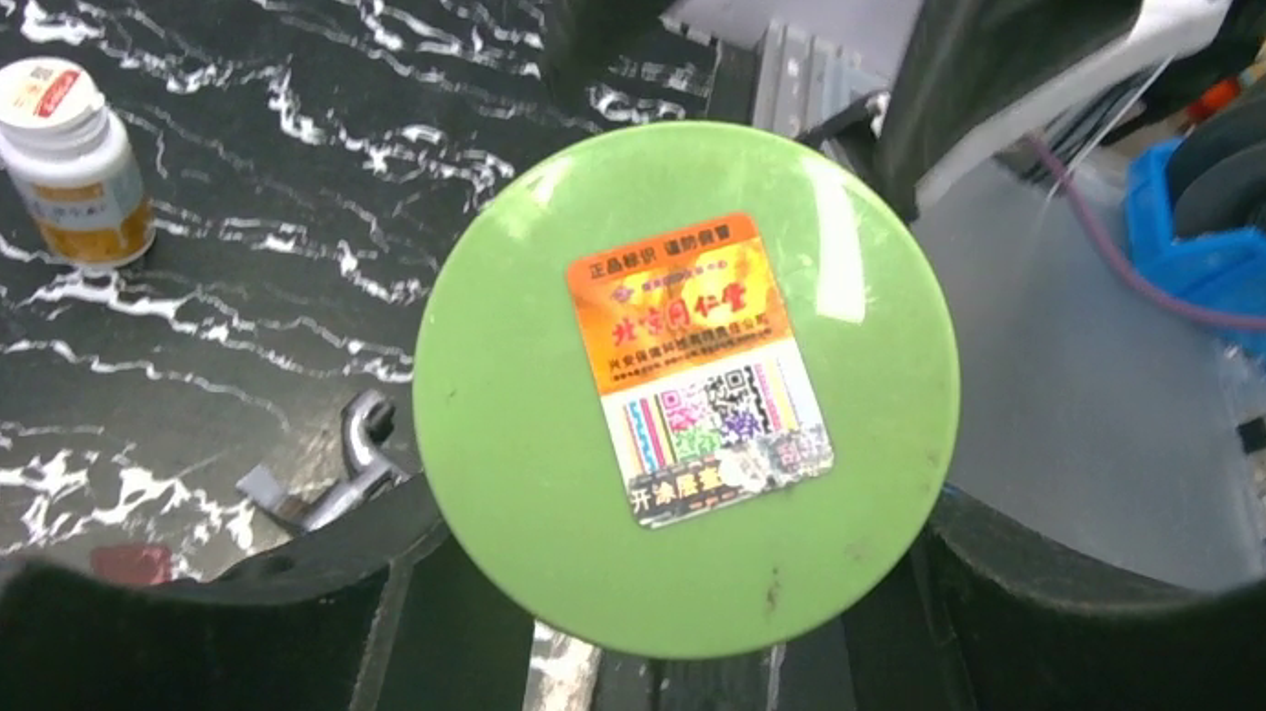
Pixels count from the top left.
The overall length of the bottle works out to 11 cm.
Judging by eye, the bottle is 34 cm from the camera.
